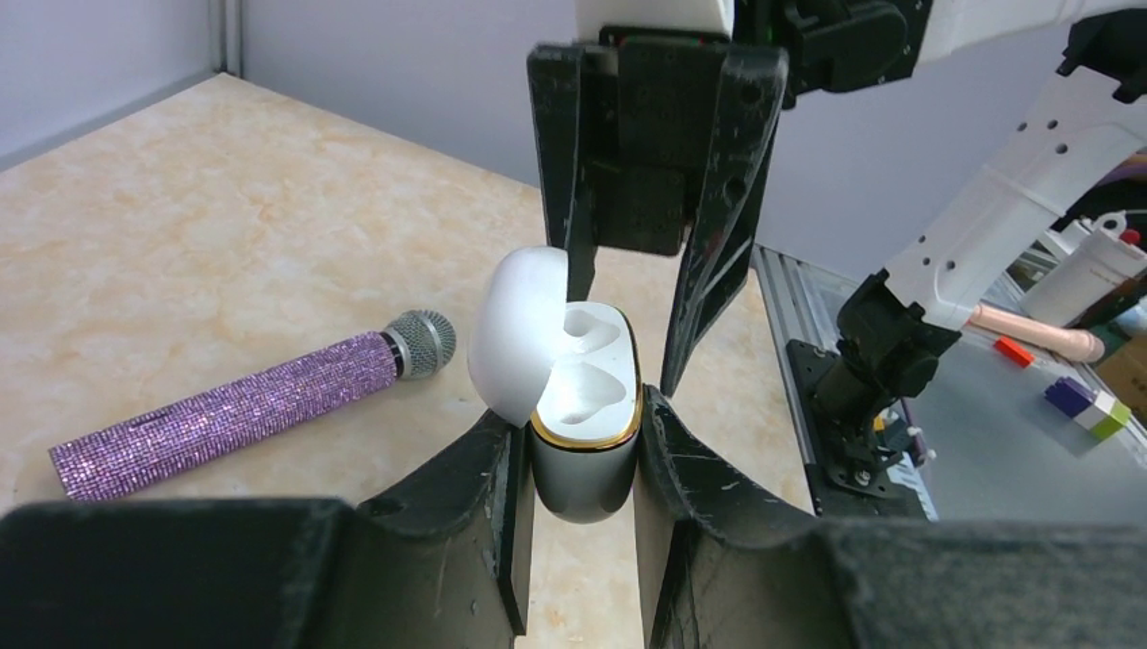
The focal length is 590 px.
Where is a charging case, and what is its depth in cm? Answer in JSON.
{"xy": [551, 358], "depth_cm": 10.4}
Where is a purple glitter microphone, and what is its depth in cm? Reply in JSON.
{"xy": [133, 453], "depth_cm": 29.9}
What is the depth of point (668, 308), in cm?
63.8
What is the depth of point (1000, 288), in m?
1.051
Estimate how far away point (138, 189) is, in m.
0.494
